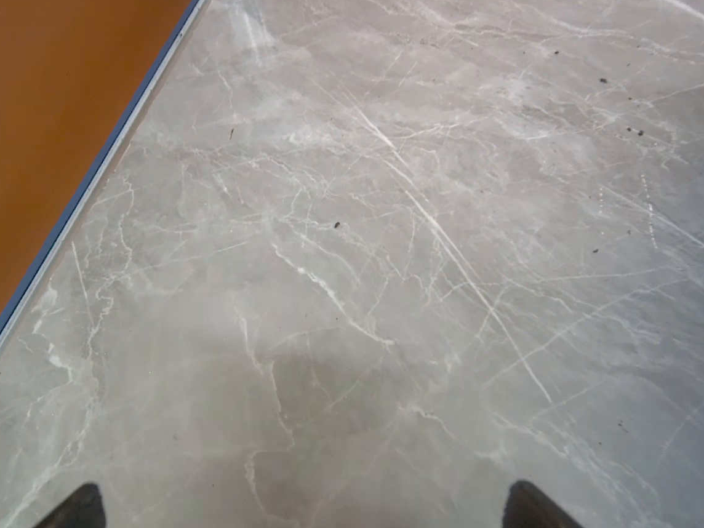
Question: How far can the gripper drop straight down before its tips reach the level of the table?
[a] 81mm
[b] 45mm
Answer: a

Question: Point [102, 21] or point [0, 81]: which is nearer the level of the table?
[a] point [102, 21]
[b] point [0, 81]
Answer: a

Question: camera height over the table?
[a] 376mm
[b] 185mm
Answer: b

